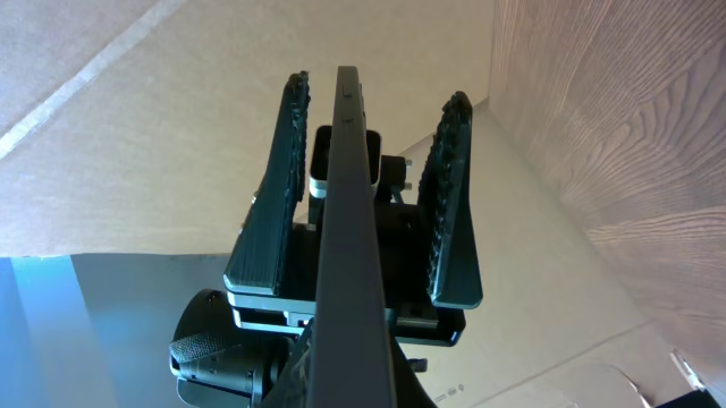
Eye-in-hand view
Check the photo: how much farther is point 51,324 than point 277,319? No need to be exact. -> About 104 centimeters
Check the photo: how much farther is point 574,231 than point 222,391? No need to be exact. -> About 64 centimeters
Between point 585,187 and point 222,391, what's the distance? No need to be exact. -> About 68 centimeters
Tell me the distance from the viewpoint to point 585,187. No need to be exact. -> About 66 centimeters
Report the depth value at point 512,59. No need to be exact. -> About 60 centimeters
